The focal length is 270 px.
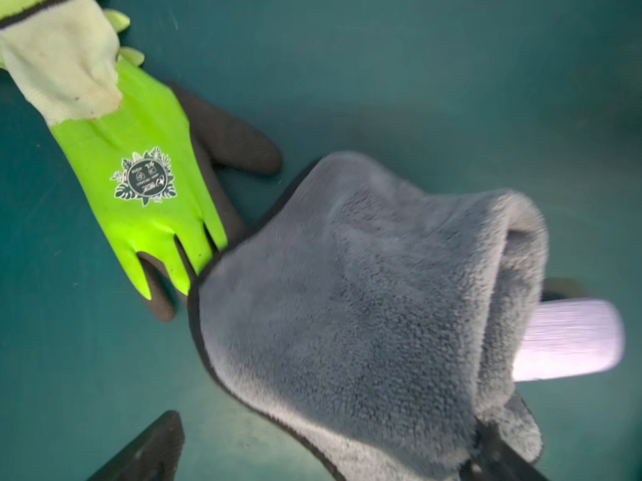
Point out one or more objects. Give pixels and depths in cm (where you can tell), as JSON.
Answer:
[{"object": "green work glove", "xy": [133, 174], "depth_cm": 20.5}, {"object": "grey cloth", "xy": [351, 312]}]

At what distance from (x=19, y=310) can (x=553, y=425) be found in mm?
514

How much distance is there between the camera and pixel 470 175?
0.820 feet

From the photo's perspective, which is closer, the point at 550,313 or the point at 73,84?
the point at 73,84

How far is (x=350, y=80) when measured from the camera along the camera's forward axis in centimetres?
23.5

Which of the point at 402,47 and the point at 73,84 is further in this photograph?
the point at 402,47

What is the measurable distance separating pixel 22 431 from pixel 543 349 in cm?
46.8

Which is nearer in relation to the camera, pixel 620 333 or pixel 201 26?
pixel 201 26

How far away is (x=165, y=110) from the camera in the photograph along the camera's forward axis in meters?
0.205

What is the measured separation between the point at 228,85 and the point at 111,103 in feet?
0.288

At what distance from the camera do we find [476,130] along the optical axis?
9.77 inches

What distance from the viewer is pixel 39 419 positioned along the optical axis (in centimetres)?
23.7

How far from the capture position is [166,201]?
0.681 feet

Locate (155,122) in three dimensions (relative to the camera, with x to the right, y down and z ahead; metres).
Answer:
(-0.126, -0.084, 0.205)

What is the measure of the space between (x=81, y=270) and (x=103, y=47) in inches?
6.63

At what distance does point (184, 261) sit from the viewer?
0.695ft

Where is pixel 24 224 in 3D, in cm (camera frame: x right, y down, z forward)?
(-24.9, -1.2, 22.2)

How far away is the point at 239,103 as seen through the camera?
0.746ft
